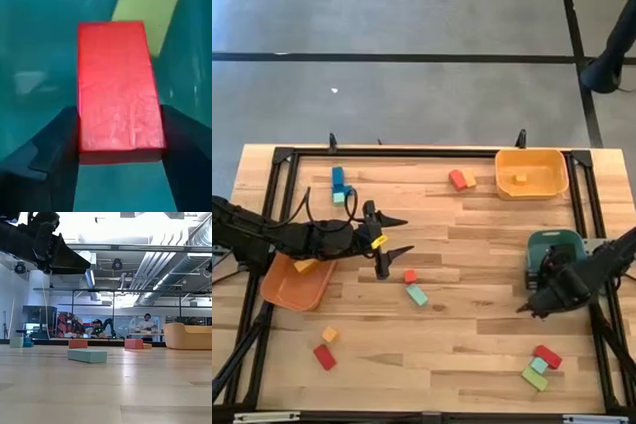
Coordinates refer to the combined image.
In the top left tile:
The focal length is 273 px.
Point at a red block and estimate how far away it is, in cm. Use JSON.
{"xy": [118, 94], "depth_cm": 10.3}
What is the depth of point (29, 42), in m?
0.148
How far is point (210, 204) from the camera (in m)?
0.066
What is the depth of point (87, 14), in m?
0.152
